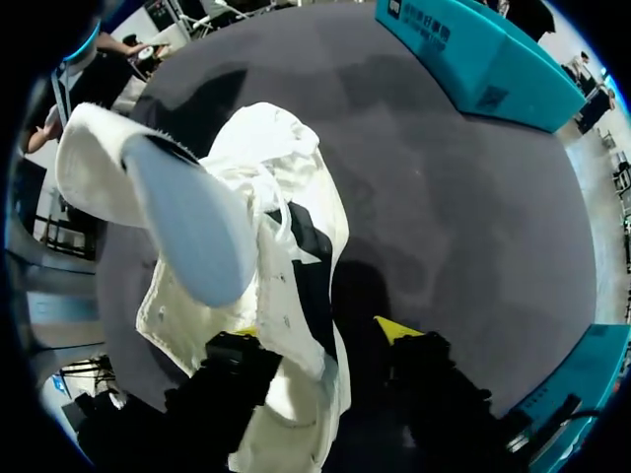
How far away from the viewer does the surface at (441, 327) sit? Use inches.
6.1 in
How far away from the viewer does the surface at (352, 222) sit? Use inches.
6.9 in
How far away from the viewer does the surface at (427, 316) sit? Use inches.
6.3 in
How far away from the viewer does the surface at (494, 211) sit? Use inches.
6.7 in
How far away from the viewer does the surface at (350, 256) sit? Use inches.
6.8 in
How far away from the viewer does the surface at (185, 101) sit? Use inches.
9.1 in
